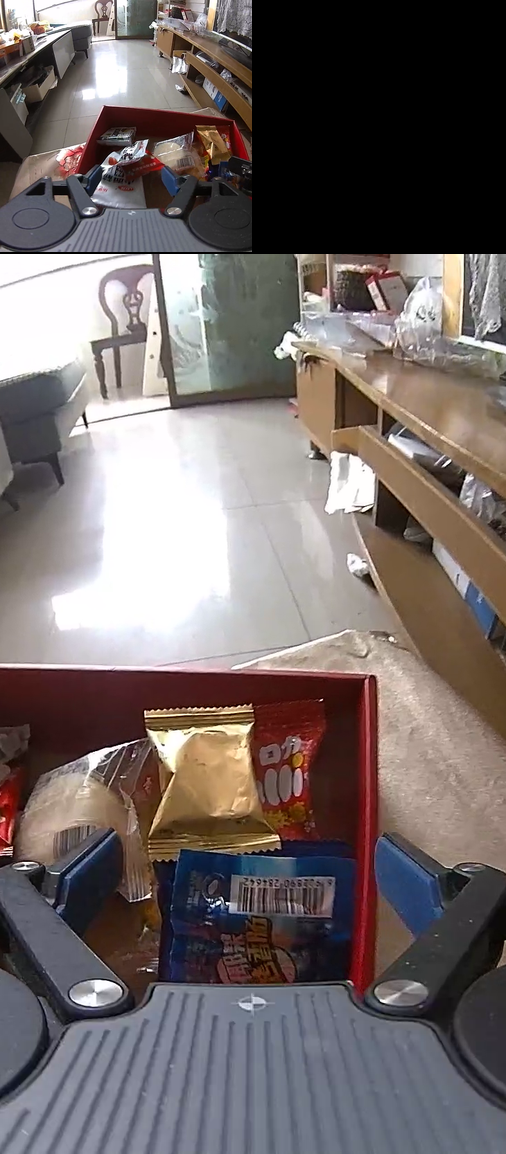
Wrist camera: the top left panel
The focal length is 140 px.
In three-dimensional space, how far apart are the point at (105, 28) and the point at (22, 76) in m? Round it. Reply in plain English.
Answer: It comes to 2.71 metres.
Would you say the point at (41, 129) lies more than 1 metre from where the camera is? Return a boolean.
Answer: False
Range to the point at (140, 38) in m? Round it. Reply in plain English.
Answer: About 2.20 metres.
depth from camera for the point at (99, 96)
Give it in m. Round it. Reply in plain English.
Answer: Roughly 0.91 metres from the viewpoint.
